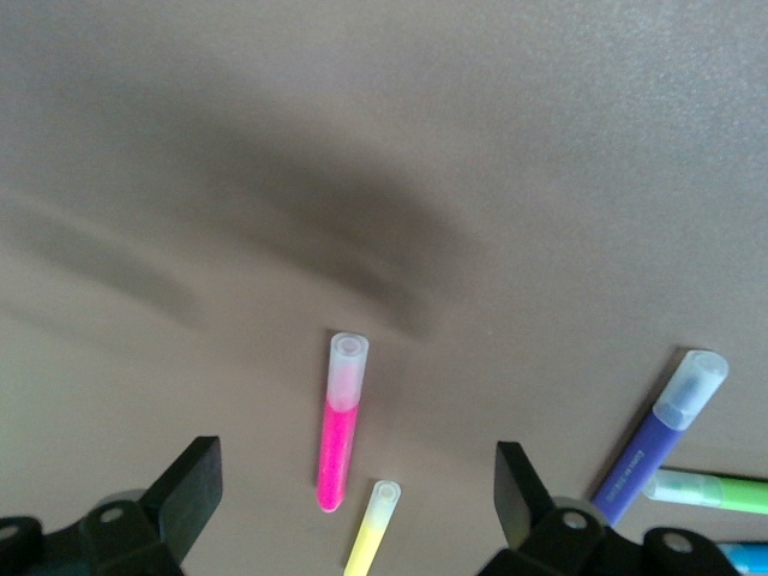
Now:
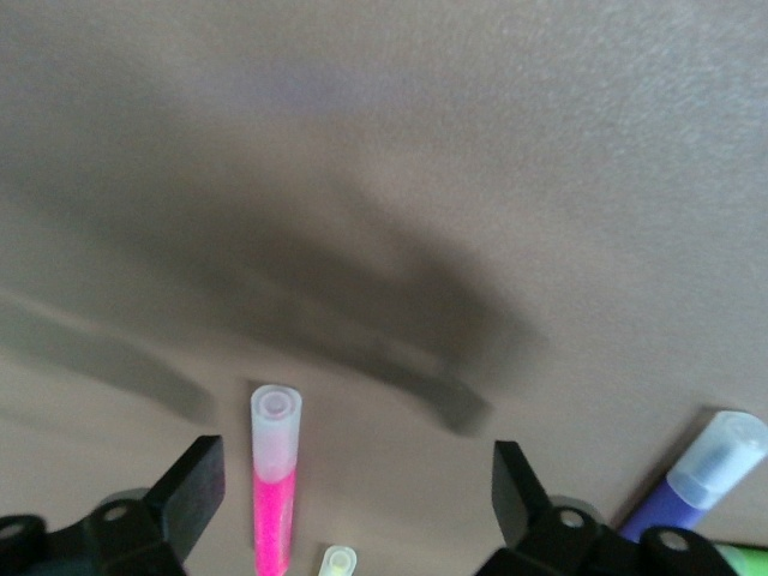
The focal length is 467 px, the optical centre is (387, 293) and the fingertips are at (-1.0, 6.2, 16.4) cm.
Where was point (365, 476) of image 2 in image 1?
[412, 412]
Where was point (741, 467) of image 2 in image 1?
[707, 392]
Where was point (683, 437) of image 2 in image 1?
[663, 373]
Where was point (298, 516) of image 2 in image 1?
[355, 448]
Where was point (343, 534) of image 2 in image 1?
[391, 468]
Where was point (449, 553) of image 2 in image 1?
[478, 488]
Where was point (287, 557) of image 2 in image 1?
[345, 486]
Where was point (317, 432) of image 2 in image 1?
[376, 372]
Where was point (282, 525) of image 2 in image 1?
[345, 453]
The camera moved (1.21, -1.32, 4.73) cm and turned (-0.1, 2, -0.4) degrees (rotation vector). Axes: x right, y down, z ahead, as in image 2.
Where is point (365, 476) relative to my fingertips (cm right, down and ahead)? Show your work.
In image 1: (412, 412)
Lens distortion: small
Corrected for the turn = (412, 412) rotated by (0.1, -2, 0.4) degrees = (395, 411)
Disparity in y = 411 - 476 = -65 px
Pixels from centre = 411 - 293 = 118 px
Depth = (focal length × move down - pixels from centre × move ahead) / disparity = (467 × (-1.32) - 118 × 4.73) / (-65) = (-616.44 - 558.14) / (-65) = -1174.58 / (-65) = 18.1 cm
Right of the camera = (x - centre x) × depth / focal length = (365 - 387) × 18.1 / 467 = -0.9 cm
Down from the camera = (y - centre y) × depth / focal length = (476 - 293) × 18.1 / 467 = 7.1 cm
From the fingertips = (right, down, depth) - fingertips = (-0.9, 7.1, 18.1) - (-1.0, 6.2, 16.4) = (0.1, 0.9, 1.7) cm
Would closing now pinch that exact spot? maybe
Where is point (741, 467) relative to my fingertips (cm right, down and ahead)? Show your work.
In image 1: (707, 392)
Lens distortion: small
Corrected for the turn = (707, 392) rotated by (0.1, -2, 0.4) degrees = (683, 391)
Disparity in y = 391 - 467 = -76 px
Pixels from centre = 391 - 293 = 98 px
Depth = (focal length × move down - pixels from centre × move ahead) / disparity = (467 × (-1.32) - 98 × 4.73) / (-76) = (-616.44 - 463.54) / (-76) = -1079.98 / (-76) = 14.2 cm
Right of the camera ≈ 10.9 cm
Down from the camera ≈ 5.4 cm
From the fingertips = (right, down, depth) - fingertips = (10.9, 5.4, 14.2) - (-1.0, 6.2, 16.4) = (11.9, -0.8, -2.2) cm
Would closing now pinch that exact spot? no
